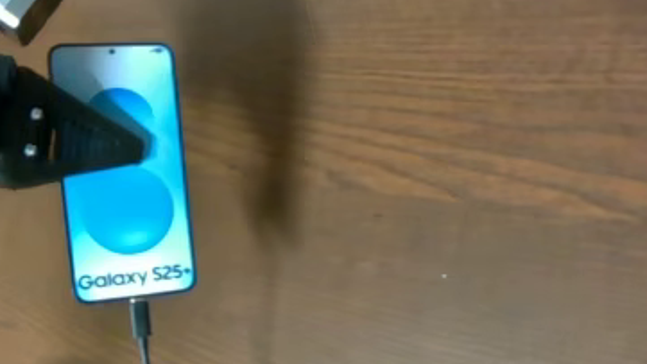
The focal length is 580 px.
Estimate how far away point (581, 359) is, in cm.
33.1
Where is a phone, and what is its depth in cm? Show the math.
Location: (122, 201)
Opposite edges: (109, 45), (136, 297)
Span in pixels = √((136 - 109)² + (297 - 45)²) = 253 px
Actual span ≈ 15.3 cm
Depth = focal length · actual span / span in pixels = 580 · 15.3 / 253 = 35.1 cm
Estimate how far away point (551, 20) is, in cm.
37.6
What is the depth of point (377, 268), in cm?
40.5
